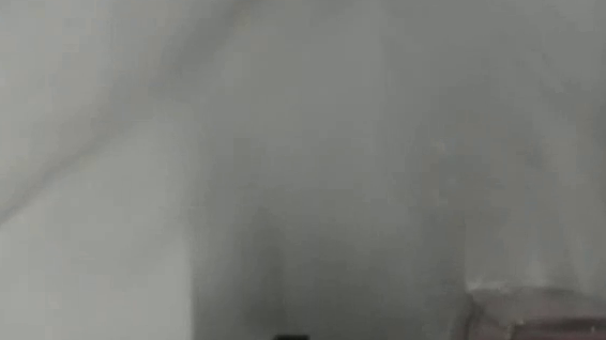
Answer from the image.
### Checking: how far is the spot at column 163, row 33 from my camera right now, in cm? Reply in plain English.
16 cm, roughly.

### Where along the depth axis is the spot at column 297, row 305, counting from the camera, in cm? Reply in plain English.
Depth: 17 cm.

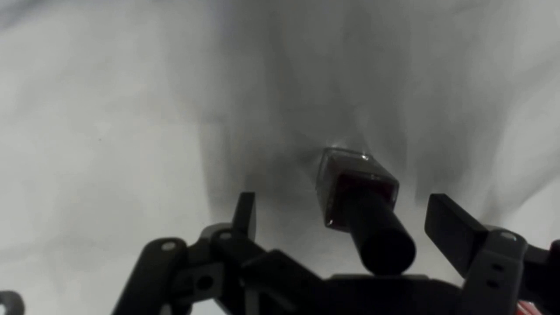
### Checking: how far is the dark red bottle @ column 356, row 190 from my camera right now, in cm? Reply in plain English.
13 cm, roughly.

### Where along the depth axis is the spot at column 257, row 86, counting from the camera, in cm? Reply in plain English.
Depth: 16 cm.

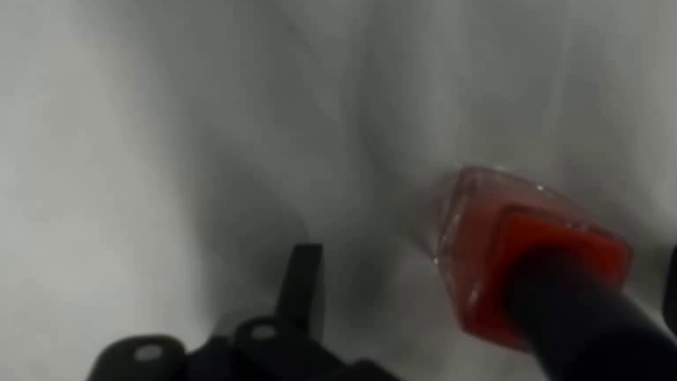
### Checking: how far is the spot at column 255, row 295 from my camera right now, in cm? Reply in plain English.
16 cm, roughly.

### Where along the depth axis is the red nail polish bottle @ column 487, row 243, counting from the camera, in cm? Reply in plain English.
Depth: 12 cm.

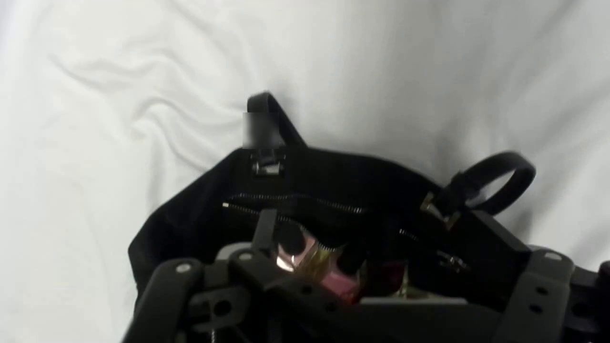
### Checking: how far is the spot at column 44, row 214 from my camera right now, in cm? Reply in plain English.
39 cm, roughly.

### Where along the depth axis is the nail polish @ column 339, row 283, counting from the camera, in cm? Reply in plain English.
Depth: 28 cm.

